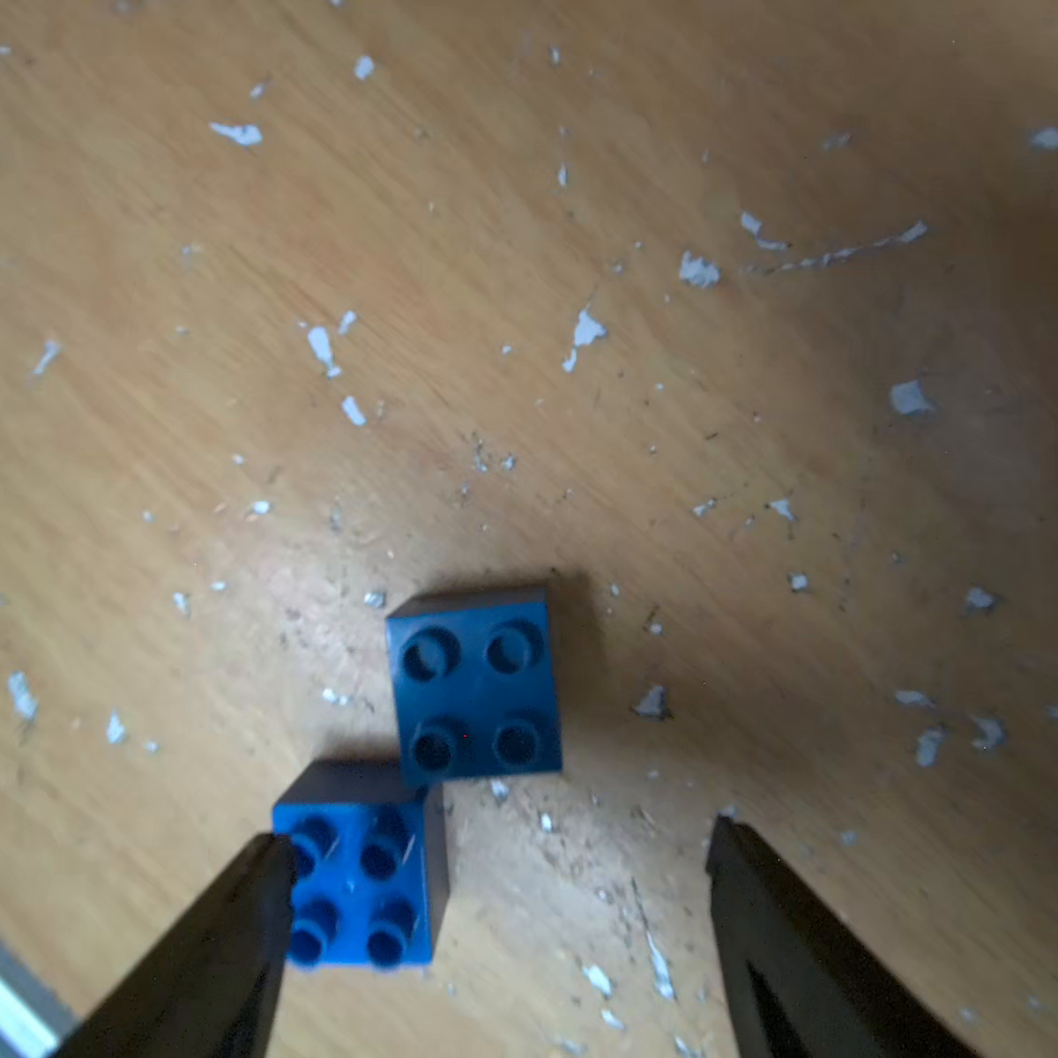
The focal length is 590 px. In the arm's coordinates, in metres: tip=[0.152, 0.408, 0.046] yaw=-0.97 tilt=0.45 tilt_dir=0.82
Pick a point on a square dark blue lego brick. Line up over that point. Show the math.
Square dark blue lego brick: pixel (367, 824)
Where the gripper would land: (504, 762)
Gap right in the picture: about -0.026 m
Gap up in the picture: about -0.005 m
Picture right, in the arm's axes = (cos(yaw), sin(yaw)) = (cos(-0.97), sin(-0.97)) = (0.565, -0.825)
Picture up, in the arm's axes = (-sin(yaw), cos(yaw)) = (0.825, 0.565)
Move = gap right * picture right + gap up * picture up = -0.026 * (0.565, -0.825) + (-0.005) * (0.825, 0.565) = (-0.019, 0.019) m
New position = tip + move = (0.152, 0.408) + (-0.019, 0.019) = (0.133, 0.427) m
Distance to move = sqrt((-0.019)^2 + 0.019^2) = 0.027 m
Lined up already (within 0.02 m)? 0.027 >= 0.02, so no
